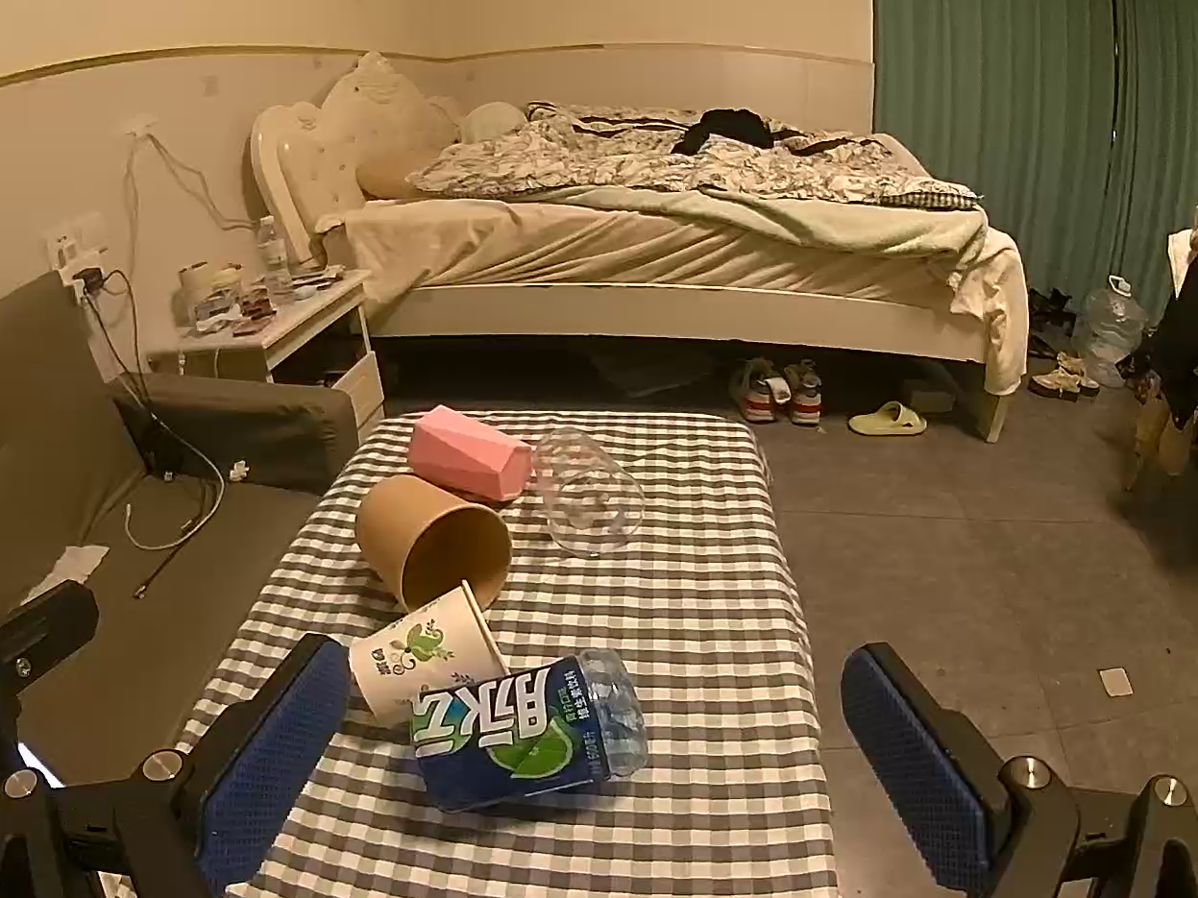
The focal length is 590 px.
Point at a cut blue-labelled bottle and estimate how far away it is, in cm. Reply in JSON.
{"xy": [527, 734], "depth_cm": 25.6}
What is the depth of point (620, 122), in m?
1.956
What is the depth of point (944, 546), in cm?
114.9
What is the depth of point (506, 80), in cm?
240.1
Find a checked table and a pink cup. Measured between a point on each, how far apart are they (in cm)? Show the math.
Checked table: pixel (579, 883), depth ≈ 24.0 cm
Pink cup: pixel (468, 450), depth ≈ 47.8 cm
Gap in the image plane ≈ 24.0 cm
Depth gap = 47.8 − 24.0 = 23.8 cm
Total distance = √(gap in the image plane² + depth gap²) = √(24.0² + 23.8²) = 33.8 cm
